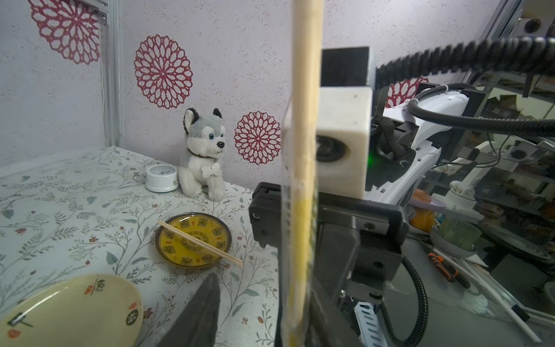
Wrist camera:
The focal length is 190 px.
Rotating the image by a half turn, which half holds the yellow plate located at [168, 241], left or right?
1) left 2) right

2

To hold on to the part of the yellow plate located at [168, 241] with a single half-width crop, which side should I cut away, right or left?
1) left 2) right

2

